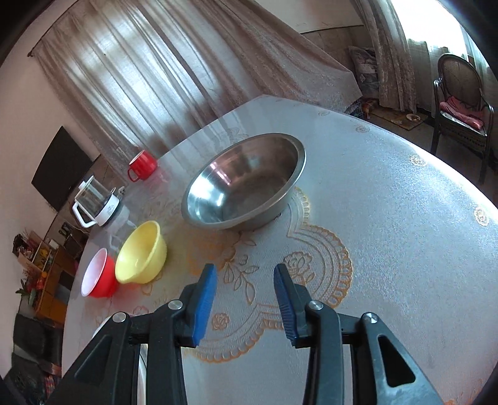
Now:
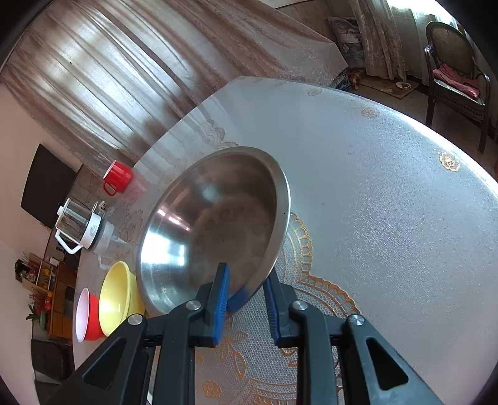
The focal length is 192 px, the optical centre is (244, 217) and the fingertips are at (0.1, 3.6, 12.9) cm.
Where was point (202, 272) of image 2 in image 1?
[231, 212]
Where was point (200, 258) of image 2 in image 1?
[232, 203]
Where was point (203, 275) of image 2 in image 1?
[231, 214]
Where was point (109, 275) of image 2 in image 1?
[134, 233]
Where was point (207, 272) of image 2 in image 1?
[234, 213]
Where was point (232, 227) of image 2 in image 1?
[262, 188]
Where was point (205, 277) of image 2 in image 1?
[232, 216]
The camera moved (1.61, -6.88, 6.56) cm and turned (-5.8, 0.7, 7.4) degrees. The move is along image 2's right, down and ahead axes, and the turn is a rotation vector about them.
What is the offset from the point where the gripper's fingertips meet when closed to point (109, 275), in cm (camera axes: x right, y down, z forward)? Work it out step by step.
In image 1: (134, 233)
Lens distortion: too large to triangulate
Depth ≈ 24.3 cm
Right of the camera ≈ -21.8 cm
Down from the camera ≈ 9.4 cm
Offset = (right, down, depth) - fingertips = (-21.8, 9.4, 24.3) - (0.1, 3.6, 12.9) = (-21.9, 5.8, 11.4) cm
Between the fingers? no
